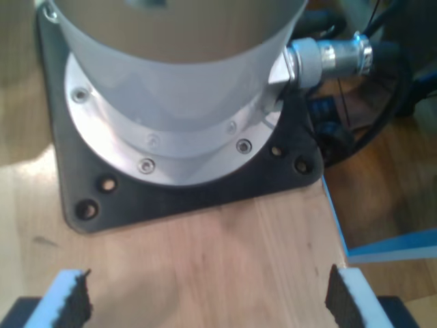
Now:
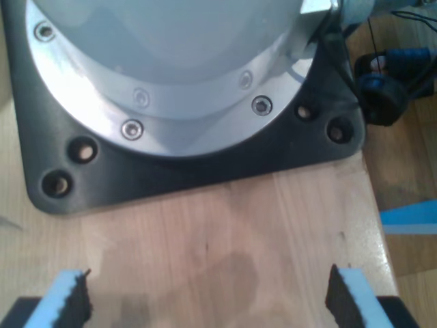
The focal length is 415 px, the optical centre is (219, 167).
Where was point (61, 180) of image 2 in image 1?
[89, 206]
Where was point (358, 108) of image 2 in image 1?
[317, 148]
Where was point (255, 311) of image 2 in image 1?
[243, 308]
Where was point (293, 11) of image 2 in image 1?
[264, 79]
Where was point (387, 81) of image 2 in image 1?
[338, 127]
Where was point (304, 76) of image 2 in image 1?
[274, 124]
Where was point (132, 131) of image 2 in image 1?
[146, 167]
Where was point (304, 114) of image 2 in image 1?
[276, 152]
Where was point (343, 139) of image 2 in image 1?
[307, 170]
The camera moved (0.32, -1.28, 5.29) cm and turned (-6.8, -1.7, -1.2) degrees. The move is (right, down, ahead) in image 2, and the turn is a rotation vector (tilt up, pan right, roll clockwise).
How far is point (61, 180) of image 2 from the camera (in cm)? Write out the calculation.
Same point in image 1: (89, 206)
Lens distortion: small
With the camera's turn undone = (89, 206) rotated by (6.8, 1.7, 1.2) degrees = (103, 154)
Parallax in x = 103 - 61 = 42 px
Pixels from centre = 103 - 219 = -116 px
Depth = (focal length × move right - pixels from centre × move ahead) / parallax = (415 × 0.32 - (-116) × 5.29) / 42 = (132.8 - (-613.64)) / 42 = 746.44 / 42 = 17.8 cm
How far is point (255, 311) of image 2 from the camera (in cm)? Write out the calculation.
Same point in image 1: (243, 308)
Lens distortion: small
With the camera's turn undone = (243, 308) rotated by (6.8, 1.7, 1.2) degrees = (252, 256)
Parallax in y = 256 - 311 = -55 px
Pixels from centre = 256 - 167 = 89 px
Depth = (focal length × move down - pixels from centre × move ahead) / parallax = (415 × (-1.28) - 89 × 5.29) / (-55) = (-531.2 - 470.81) / (-55) = -1002.01 / (-55) = 18.2 cm
